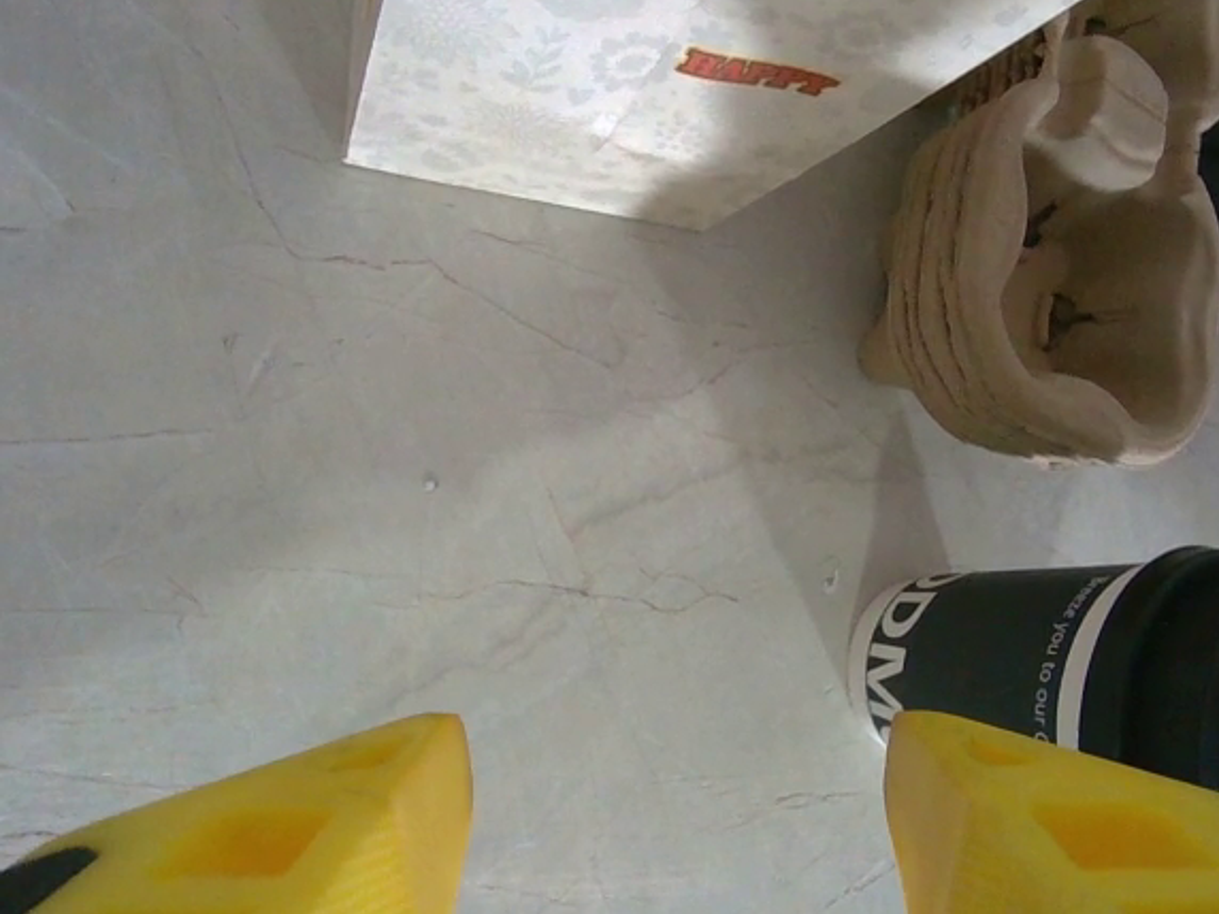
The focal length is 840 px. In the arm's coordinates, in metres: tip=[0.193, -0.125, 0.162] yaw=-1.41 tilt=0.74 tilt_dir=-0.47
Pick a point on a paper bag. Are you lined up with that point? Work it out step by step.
Paper bag: at (704, 37)
Going straight down, the gripper lands at: (408, 640)
Gap right in the image ≈ 0.033 m
Gap up in the image ≈ 0.123 m
Image right, in the arm's axes = (cos(yaw), sin(yaw)) = (cos(-1.41), sin(-1.41)) = (0.160, -0.987)
Image up, in the arm's axes = (-sin(yaw), cos(yaw)) = (0.987, 0.160)
Move = gap right · image right + gap up · image up = 0.033 · (0.160, -0.987) + 0.123 · (0.987, 0.160) = (0.127, -0.013) m
Goal = tip + move = (0.193, -0.125) + (0.127, -0.013) = (0.320, -0.138) m
Distance to move = √(0.127² + (-0.013)²) = 0.128 m
Lined up (within 0.02 m)? 0.128 ≥ 0.02, so no
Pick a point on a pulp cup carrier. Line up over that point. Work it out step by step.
Pulp cup carrier: at (1066, 292)
Going straight down, the gripper lands at: (408, 640)
Gap right in the image ≈ 0.209 m
Gap up in the image ≈ 0.110 m
Image right, in the arm's axes = (cos(yaw), sin(yaw)) = (cos(-1.41), sin(-1.41)) = (0.160, -0.987)
Image up, in the arm's axes = (-sin(yaw), cos(yaw)) = (0.987, 0.160)
Move = gap right · image right + gap up · image up = 0.209 · (0.160, -0.987) + 0.110 · (0.987, 0.160) = (0.142, -0.189) m
Goal = tip + move = (0.193, -0.125) + (0.142, -0.189) = (0.335, -0.314) m
Distance to move = √(0.142² + (-0.189)²) = 0.236 m
Lined up to begin with (within 0.02 m)? 0.236 ≥ 0.02, so no
